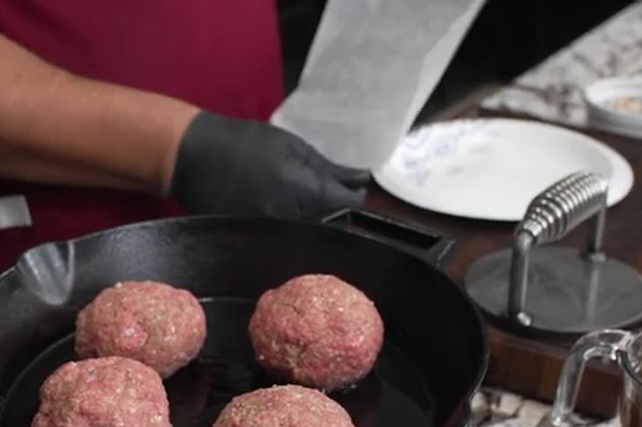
**Question:** Of the two, the black nitrile glove and the white plate, which one is farther back?
A. the white plate B. the black nitrile glove
**Answer:** A

**Question:** What's the distance to pixel (219, 271) from the camera position?
A. 523 mm B. 989 mm C. 276 mm D. 146 mm
**Answer:** B

**Question:** Tell me if pixel (335, 140) is beyond 2000 mm from the camera.
A. Yes B. No
**Answer:** B

